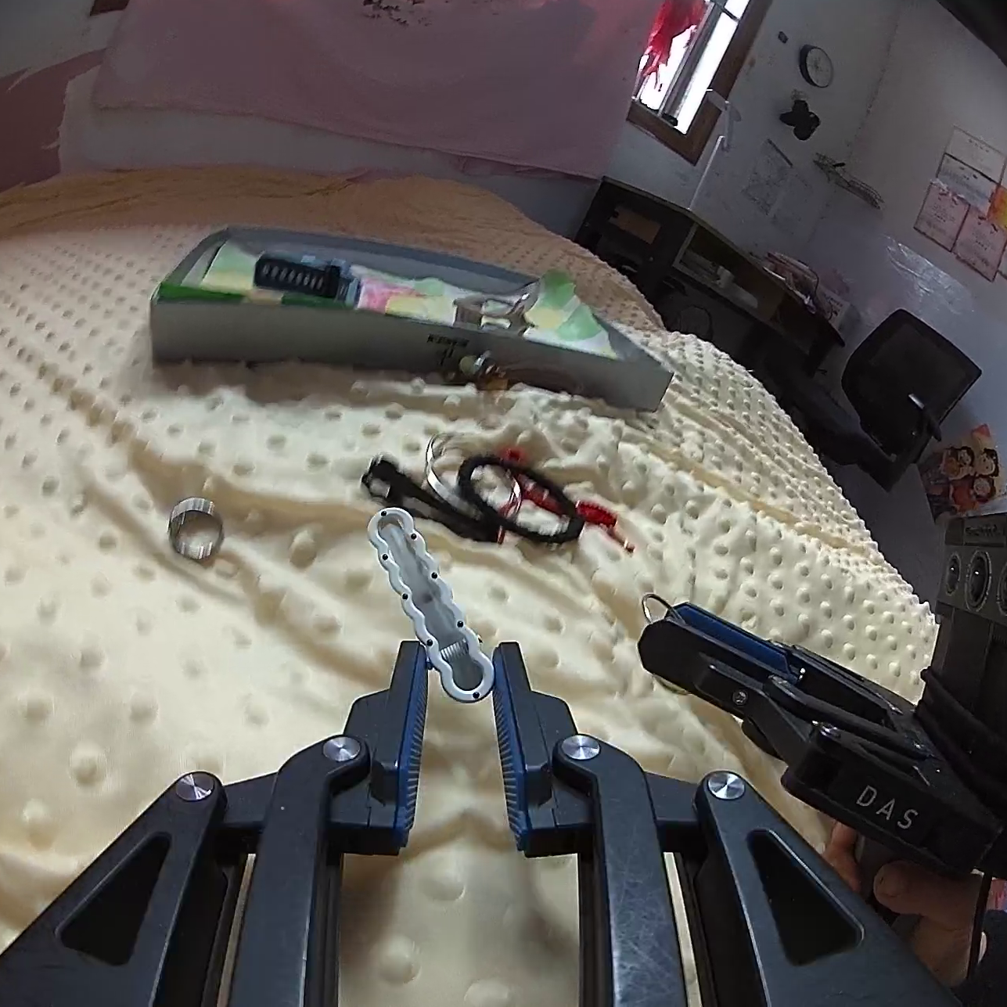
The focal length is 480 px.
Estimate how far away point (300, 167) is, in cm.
85.1
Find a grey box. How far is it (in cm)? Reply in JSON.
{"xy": [189, 327], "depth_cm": 20.1}
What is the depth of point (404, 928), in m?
0.075
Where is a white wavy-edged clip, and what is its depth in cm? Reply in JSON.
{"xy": [454, 652], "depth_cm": 11.8}
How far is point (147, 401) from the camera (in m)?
0.184
